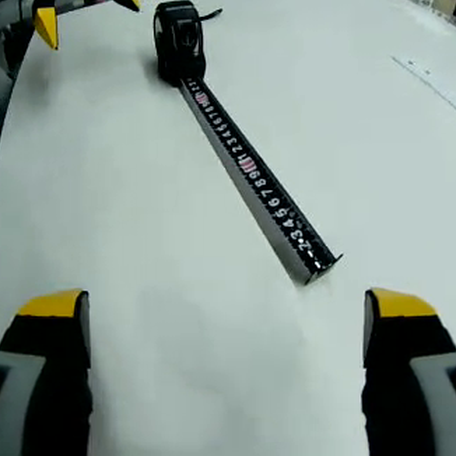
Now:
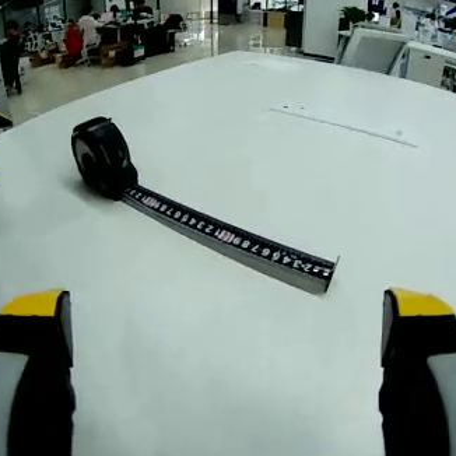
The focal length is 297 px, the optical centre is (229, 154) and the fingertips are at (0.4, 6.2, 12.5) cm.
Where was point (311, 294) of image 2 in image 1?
[291, 280]
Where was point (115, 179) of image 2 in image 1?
[180, 65]
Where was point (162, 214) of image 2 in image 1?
[204, 115]
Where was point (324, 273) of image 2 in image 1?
[317, 263]
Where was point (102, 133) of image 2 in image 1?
[178, 16]
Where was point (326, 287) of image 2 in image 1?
[308, 280]
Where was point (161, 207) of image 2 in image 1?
[207, 108]
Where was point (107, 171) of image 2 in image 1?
[172, 53]
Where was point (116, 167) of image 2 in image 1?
[184, 53]
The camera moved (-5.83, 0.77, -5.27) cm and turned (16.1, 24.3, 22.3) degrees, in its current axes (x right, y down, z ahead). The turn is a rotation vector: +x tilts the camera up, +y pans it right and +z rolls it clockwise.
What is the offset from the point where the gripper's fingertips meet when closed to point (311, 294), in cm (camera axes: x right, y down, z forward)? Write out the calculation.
In image 1: (291, 280)
Lens distortion: noticeable, but triangulation still works here
Without the rotation = (291, 280) rotated by (-16.1, -24.3, -22.3) degrees = (233, 372)
Disparity in x = 233 - 311 = -78 px
Pixels from centre = 233 - 229 = 4 px
Depth = (focal length * move right - pixels from centre * move ahead) / disparity = (297 * (-5.83) - 4 * (-5.27)) / (-78) = (-1731.51 - (-21.08)) / (-78) = -1710.43 / (-78) = 21.9 cm
Right of the camera ~ 6.7 cm
Down from the camera ~ 11.5 cm
Offset = (right, down, depth) - fingertips = (6.7, 11.5, 21.9) - (0.4, 6.2, 12.5) = (6.3, 5.3, 9.4) cm
Is that point where the fingertips would close? no
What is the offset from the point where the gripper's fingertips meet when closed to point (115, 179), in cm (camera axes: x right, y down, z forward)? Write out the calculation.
In image 1: (180, 65)
Lens distortion: small
Without the rotation = (180, 65) rotated by (-16.1, -24.3, -22.3) degrees = (18, 198)
Disparity in x = 18 - 115 = -97 px
Pixels from centre = 18 - 229 = -211 px
Depth = (focal length * move right - pixels from centre * move ahead) / disparity = (297 * (-5.83) - (-211) * (-5.27)) / (-97) = (-1731.51 - 1111.97) / (-97) = -2843.48 / (-97) = 29.3 cm
Right of the camera ~ -12.0 cm
Down from the camera ~ 2.6 cm
Offset = (right, down, depth) - fingertips = (-12.0, 2.6, 29.3) - (0.4, 6.2, 12.5) = (-12.4, -3.6, 16.8) cm
Is that point where the fingertips would close? no
